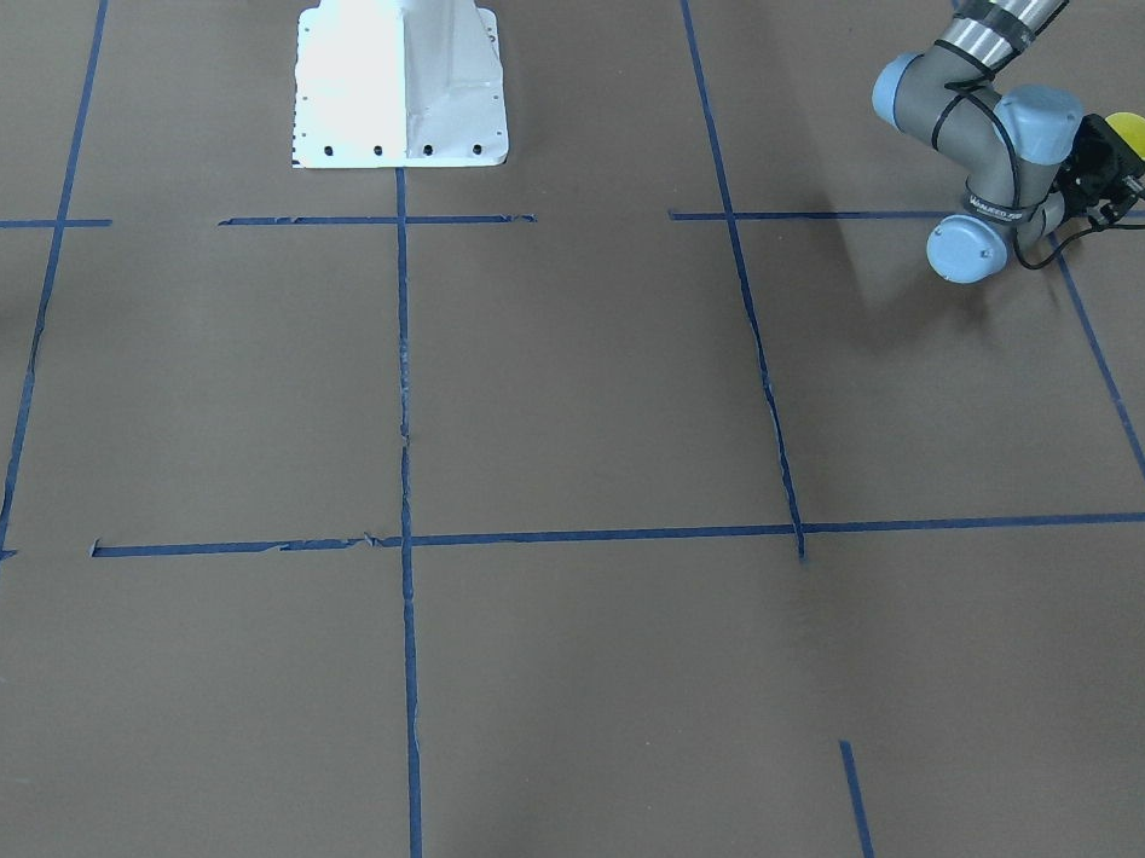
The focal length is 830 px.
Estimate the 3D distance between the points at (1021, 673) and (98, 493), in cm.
92.6
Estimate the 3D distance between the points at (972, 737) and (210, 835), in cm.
69.9
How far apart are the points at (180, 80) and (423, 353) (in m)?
0.509
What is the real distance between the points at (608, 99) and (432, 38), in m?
0.265
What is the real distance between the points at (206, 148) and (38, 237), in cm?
22.4
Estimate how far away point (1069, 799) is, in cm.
75.6
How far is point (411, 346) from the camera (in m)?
0.922
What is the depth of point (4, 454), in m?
0.850
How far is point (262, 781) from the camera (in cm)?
73.9
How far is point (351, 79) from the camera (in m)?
1.037
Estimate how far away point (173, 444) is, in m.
0.870
